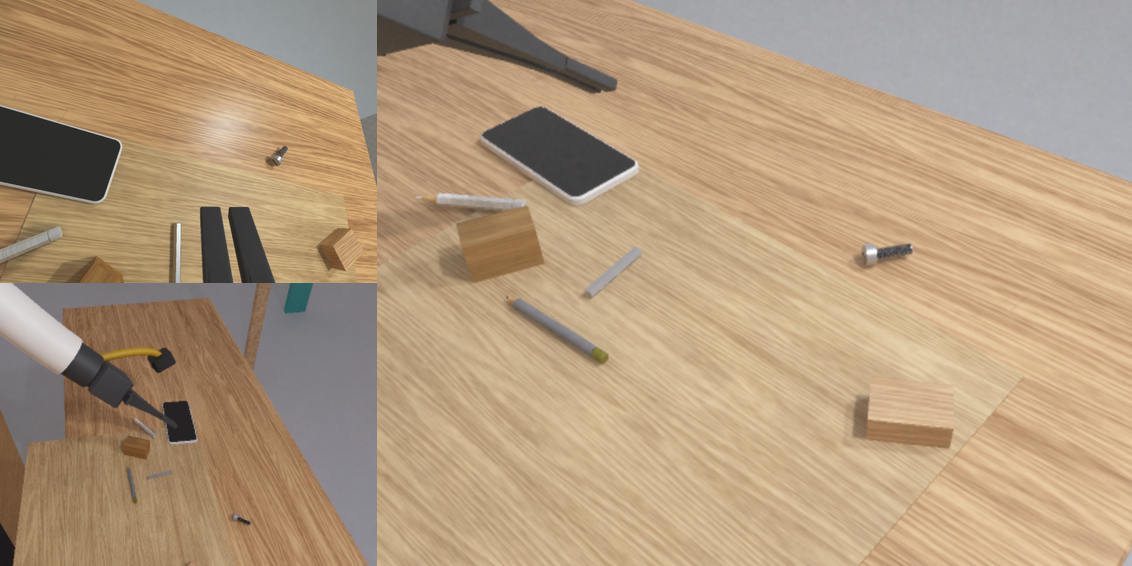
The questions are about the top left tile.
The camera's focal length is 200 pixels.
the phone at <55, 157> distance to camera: 19 cm.
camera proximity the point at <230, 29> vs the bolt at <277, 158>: The bolt at <277, 158>.
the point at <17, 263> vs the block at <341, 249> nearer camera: The point at <17, 263>.
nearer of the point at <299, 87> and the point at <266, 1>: The point at <299, 87>.
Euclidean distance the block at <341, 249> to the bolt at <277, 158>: 14 cm.
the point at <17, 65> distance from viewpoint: 22 cm.
